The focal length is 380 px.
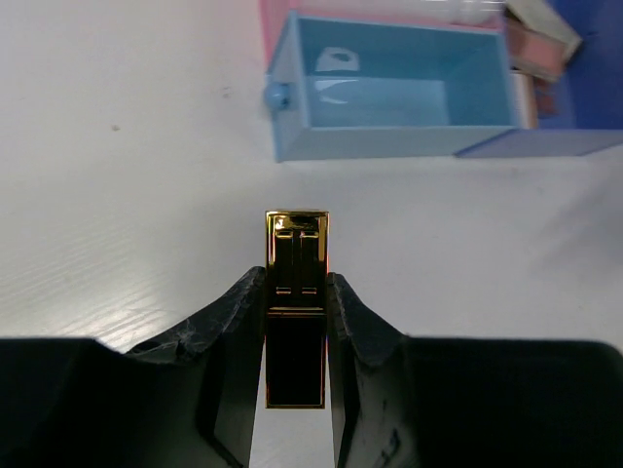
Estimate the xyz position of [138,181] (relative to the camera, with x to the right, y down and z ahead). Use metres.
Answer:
(-0.118, -0.038, 0.261)

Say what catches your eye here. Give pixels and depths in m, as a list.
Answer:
- blue tray (389,142): 0.279 m

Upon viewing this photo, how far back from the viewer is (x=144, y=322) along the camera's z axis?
0.25 m

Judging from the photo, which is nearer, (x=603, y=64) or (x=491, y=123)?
(x=491, y=123)

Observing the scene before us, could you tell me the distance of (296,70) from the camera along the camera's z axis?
0.750 ft

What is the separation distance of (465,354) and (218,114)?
0.28 meters

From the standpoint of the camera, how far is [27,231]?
0.24 metres

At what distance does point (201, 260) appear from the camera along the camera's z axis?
0.880 feet

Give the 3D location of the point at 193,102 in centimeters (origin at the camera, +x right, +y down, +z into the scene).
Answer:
(-8.6, -9.8, 27.8)

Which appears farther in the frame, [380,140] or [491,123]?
[491,123]

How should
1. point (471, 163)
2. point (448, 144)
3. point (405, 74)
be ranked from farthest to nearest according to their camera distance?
1. point (471, 163)
2. point (405, 74)
3. point (448, 144)

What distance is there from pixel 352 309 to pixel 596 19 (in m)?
0.45

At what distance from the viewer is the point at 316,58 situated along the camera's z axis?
284 millimetres

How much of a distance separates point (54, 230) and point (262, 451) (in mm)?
204

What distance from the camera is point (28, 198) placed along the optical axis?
0.24m

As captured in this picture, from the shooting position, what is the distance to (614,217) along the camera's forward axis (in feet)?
1.33

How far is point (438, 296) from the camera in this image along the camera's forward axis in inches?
12.85

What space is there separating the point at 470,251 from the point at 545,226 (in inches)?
3.79
